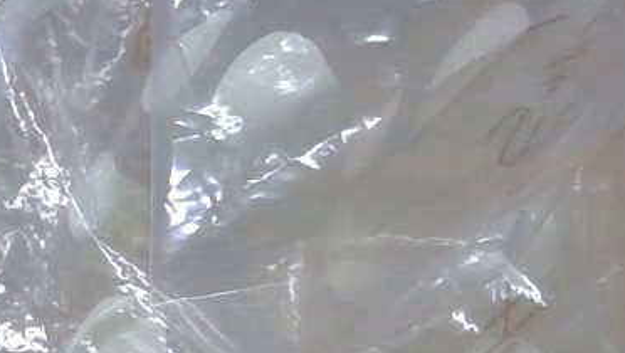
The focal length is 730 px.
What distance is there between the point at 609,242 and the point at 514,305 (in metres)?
0.053

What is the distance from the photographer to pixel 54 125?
201 mm

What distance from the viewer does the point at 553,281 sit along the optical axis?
32.8 cm

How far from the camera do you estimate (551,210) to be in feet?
1.100

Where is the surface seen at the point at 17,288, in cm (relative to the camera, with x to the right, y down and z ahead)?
(-7.7, 2.9, 18.7)

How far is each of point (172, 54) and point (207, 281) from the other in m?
0.064

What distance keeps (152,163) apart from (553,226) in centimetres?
20.3

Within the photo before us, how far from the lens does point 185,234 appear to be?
20.7cm

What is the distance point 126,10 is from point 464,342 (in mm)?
197

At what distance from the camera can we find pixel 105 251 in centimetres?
19.8

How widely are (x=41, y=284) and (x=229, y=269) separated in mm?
53

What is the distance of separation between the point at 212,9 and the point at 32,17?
49 mm

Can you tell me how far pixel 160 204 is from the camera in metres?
0.206

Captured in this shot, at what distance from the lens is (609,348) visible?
315mm

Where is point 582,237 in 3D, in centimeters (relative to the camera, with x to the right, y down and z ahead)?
(12.3, 2.8, 33.4)

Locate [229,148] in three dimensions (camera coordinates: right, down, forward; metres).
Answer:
(-0.024, -0.007, 0.211)

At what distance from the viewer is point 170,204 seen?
0.206 metres

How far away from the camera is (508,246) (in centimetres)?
32.4
